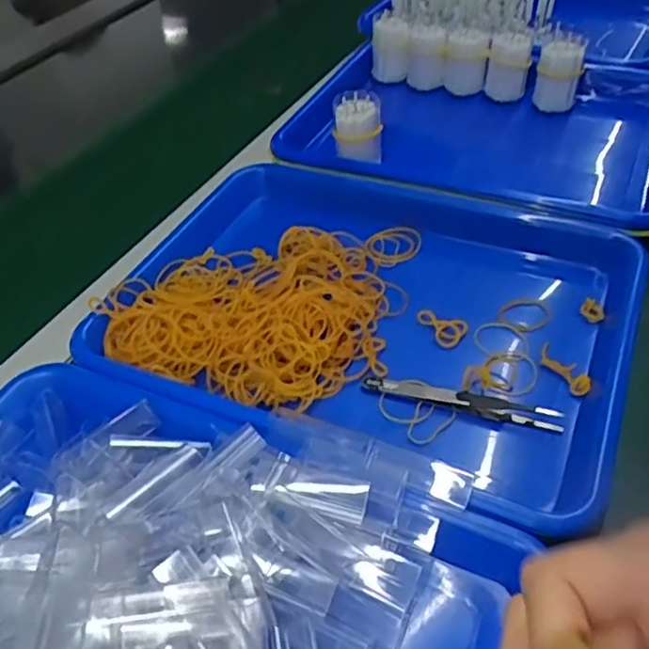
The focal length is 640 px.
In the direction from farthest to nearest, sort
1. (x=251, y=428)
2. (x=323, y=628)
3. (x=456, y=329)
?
(x=456, y=329) → (x=251, y=428) → (x=323, y=628)

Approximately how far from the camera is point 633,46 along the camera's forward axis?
2.644ft

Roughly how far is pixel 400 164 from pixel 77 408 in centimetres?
43.8

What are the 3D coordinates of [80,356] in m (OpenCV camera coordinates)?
(-0.153, 0.020, 0.399)

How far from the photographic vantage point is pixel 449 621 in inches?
11.79

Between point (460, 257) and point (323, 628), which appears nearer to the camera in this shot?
point (323, 628)

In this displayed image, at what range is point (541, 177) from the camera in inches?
24.01

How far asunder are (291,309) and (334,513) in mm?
143

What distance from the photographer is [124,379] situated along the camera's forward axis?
1.262 ft

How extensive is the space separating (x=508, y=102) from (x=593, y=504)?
442mm

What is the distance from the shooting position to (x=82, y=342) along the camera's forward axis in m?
0.405

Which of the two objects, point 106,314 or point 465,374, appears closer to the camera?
point 465,374

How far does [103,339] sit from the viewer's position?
1.377 feet

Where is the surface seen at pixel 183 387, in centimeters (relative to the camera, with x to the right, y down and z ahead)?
(-8.2, 3.7, 37.4)

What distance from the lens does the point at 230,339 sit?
0.413 meters

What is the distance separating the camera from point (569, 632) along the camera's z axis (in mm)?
181

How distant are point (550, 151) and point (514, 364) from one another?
289mm

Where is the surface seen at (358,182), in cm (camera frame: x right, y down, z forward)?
(2.8, -11.5, 51.4)

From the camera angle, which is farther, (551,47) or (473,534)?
(551,47)

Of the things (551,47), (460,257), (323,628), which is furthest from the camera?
(551,47)

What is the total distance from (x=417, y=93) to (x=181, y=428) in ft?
1.480

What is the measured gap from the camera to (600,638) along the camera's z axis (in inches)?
7.54

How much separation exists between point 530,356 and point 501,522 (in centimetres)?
13.3
